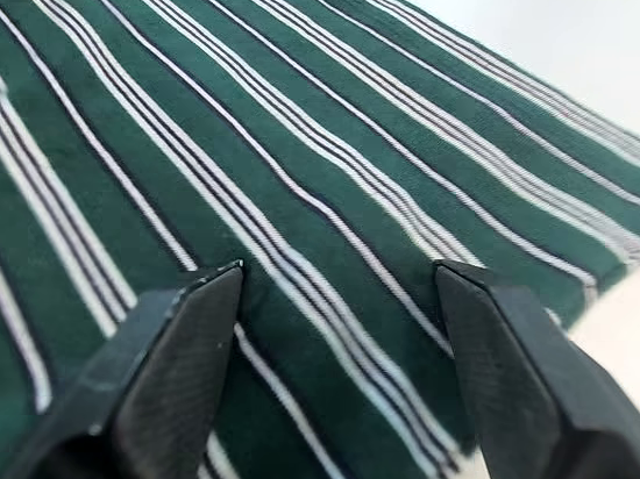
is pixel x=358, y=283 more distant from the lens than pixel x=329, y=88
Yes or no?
No
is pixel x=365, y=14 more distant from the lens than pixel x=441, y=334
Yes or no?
Yes
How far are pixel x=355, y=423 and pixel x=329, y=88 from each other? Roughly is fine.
Close to 12 centimeters.
